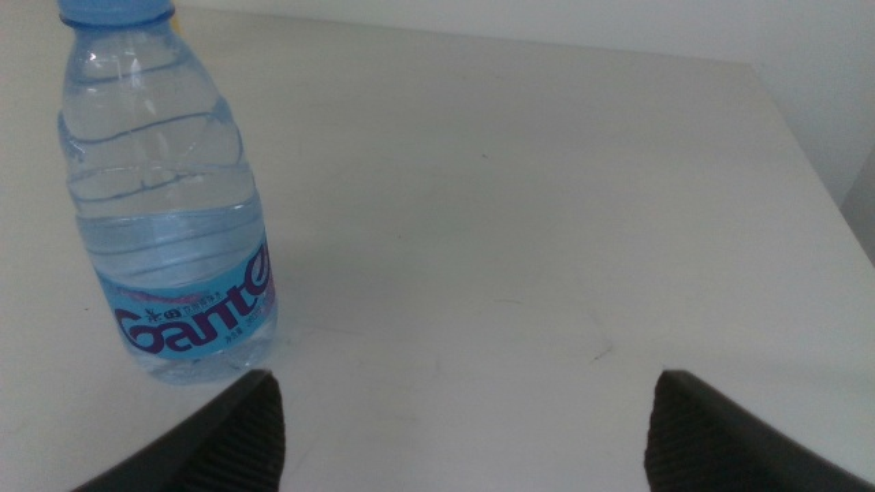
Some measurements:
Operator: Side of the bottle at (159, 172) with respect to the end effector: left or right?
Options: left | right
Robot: left
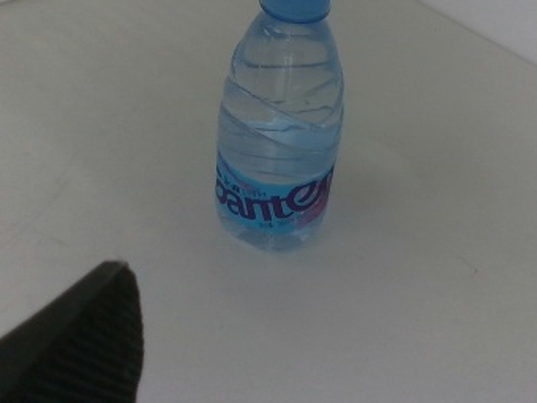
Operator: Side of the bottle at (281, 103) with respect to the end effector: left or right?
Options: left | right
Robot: left
